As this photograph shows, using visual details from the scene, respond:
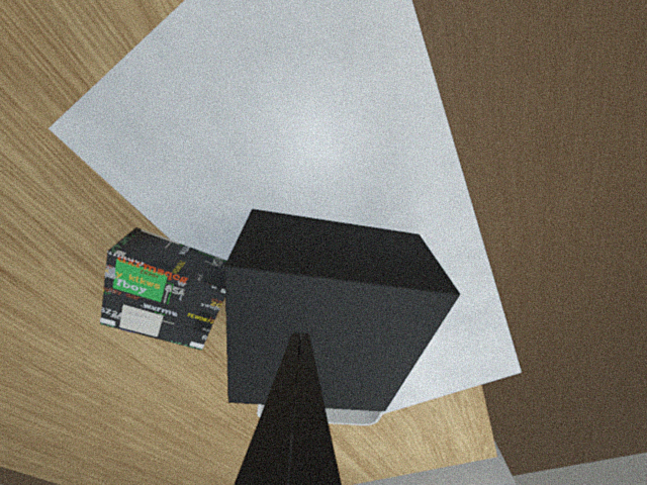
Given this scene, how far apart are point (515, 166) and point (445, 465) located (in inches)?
42.08

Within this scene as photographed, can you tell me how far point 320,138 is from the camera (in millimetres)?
217

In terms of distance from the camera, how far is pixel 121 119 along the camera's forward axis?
204 millimetres

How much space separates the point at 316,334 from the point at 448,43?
1017 mm

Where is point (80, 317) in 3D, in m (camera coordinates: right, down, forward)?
(-0.308, 0.095, 0.322)

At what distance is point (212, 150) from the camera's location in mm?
219

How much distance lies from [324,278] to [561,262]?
5.503 ft

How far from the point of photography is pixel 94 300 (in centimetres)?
30.8

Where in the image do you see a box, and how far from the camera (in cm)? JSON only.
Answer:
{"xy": [162, 289], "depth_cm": 24.4}

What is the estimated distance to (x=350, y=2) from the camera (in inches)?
6.73

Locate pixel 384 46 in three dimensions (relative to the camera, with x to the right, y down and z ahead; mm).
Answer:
(44, -142, 184)

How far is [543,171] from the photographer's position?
1052mm

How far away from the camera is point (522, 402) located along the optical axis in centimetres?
211.7

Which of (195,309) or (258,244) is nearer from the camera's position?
(258,244)

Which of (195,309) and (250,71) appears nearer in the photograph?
(250,71)

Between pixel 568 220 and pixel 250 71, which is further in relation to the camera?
pixel 568 220

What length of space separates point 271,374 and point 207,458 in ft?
1.748

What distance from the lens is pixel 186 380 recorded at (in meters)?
0.405
